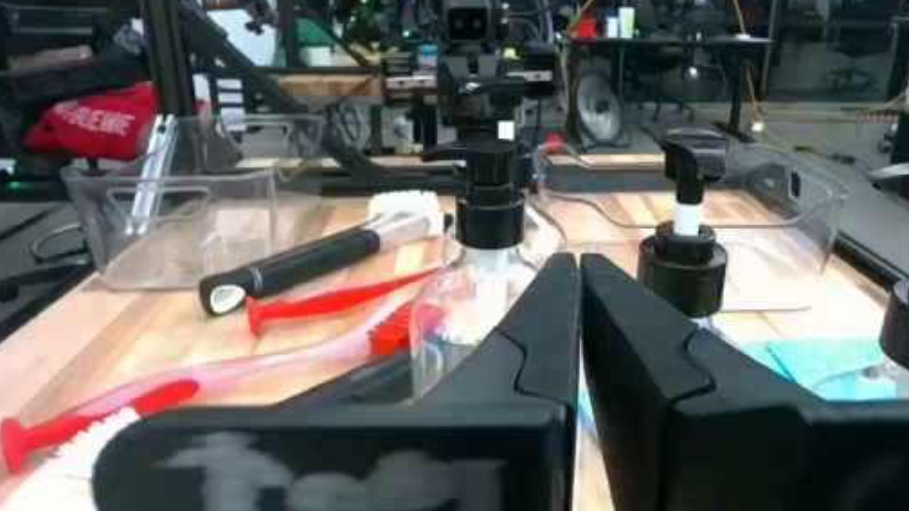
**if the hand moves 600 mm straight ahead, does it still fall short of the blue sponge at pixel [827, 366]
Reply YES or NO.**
NO

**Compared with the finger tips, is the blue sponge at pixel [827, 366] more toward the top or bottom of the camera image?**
bottom

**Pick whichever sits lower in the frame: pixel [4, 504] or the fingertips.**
pixel [4, 504]

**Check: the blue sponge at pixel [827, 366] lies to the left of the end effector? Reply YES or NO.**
NO

